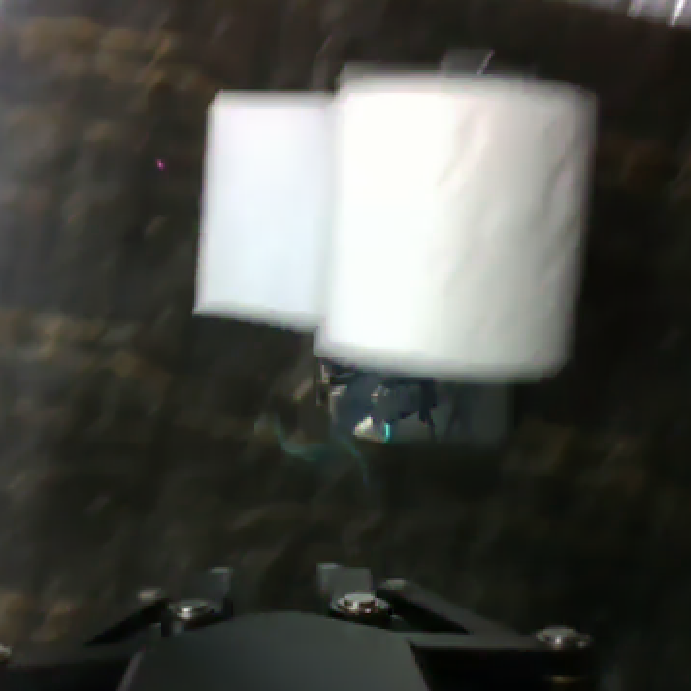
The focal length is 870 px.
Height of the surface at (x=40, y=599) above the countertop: 0.0 cm
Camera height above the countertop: 43.2 cm
